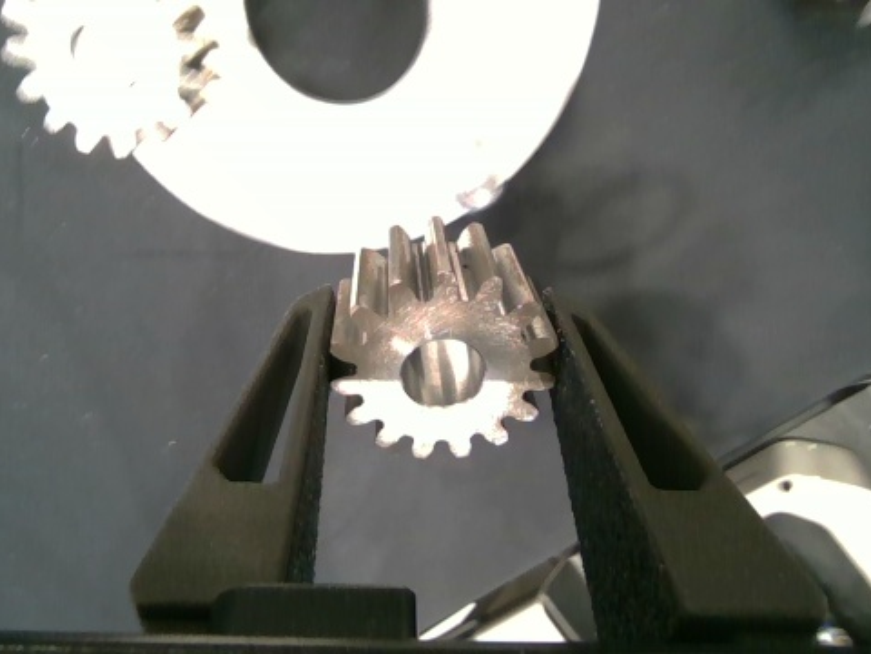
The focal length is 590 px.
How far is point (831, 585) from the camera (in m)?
0.352
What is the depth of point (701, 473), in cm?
7.8
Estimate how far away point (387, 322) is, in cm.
10.2
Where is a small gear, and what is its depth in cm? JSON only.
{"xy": [109, 53], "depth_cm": 13.2}
